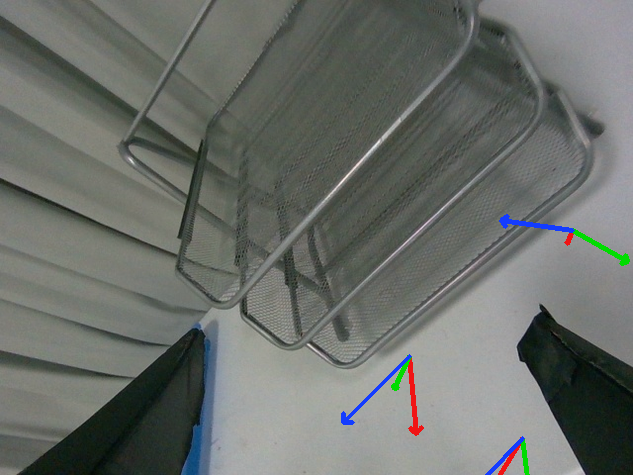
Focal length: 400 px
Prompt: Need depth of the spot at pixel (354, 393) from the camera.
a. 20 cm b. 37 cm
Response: b

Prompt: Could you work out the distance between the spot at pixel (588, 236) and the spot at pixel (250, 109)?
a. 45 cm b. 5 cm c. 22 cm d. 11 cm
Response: a

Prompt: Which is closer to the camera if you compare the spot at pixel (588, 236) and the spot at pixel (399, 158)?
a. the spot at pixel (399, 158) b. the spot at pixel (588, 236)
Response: b

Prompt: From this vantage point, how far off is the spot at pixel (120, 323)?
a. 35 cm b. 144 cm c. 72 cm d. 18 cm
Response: c

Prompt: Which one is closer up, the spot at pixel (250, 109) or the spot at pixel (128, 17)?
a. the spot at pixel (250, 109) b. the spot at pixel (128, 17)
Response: b

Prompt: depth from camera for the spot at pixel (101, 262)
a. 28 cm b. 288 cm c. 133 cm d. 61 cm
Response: d

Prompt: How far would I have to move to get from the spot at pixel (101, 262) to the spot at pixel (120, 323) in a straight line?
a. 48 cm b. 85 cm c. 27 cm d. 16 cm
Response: d

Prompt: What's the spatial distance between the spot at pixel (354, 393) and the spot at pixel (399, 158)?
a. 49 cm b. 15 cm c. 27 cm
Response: c

